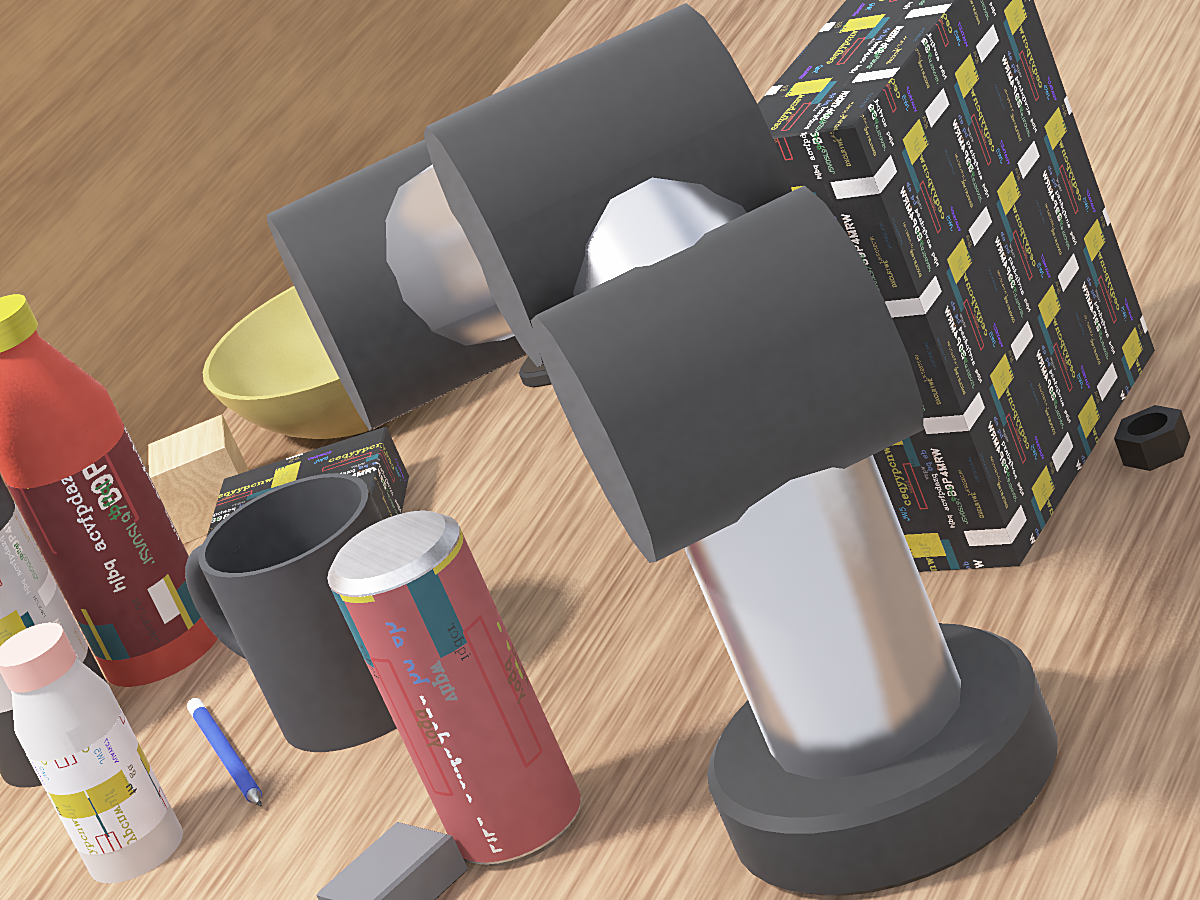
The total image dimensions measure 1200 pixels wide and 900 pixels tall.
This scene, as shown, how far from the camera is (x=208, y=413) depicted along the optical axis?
230.7cm

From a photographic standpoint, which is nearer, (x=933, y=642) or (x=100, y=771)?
(x=933, y=642)

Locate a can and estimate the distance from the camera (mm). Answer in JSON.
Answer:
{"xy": [455, 687], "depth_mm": 1333}

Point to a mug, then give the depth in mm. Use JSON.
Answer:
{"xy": [293, 608], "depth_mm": 1469}

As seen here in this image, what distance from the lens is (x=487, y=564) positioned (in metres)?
1.599

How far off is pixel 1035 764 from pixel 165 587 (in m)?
0.486

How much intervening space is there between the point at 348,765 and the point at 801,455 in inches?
13.85

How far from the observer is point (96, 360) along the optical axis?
2.214m

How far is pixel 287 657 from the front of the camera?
148.2 centimetres

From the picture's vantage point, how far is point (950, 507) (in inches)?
56.02

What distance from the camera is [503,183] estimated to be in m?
1.239

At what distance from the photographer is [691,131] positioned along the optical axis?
1243 mm

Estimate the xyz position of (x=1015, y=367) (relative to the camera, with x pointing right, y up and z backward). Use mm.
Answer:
(166, 33, -1432)

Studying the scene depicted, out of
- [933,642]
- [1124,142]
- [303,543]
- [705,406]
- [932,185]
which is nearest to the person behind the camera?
[705,406]

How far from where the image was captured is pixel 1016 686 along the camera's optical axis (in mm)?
1281

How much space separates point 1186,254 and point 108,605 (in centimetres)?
50.6

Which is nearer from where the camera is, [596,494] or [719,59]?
[719,59]

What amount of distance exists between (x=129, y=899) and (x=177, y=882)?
0.021 m

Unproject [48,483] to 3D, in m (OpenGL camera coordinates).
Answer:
(-0.242, -0.015, -1.576)
